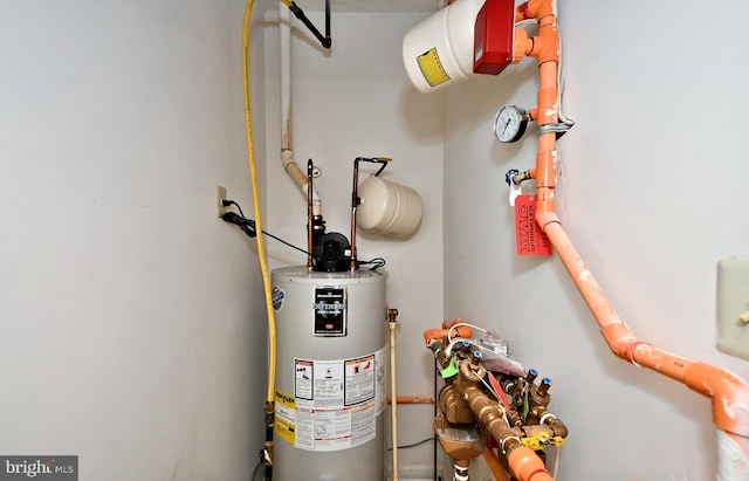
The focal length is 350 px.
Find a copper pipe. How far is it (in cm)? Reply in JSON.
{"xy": [354, 211], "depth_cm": 151.1}
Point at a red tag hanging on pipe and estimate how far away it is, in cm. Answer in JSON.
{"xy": [529, 228], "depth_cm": 96.2}
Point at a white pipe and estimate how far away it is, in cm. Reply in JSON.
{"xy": [286, 75], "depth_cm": 166.3}
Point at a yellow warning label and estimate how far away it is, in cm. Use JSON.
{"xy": [286, 417], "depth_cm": 131.8}
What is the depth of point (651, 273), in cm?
72.4
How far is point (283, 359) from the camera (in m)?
1.325
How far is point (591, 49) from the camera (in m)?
0.843
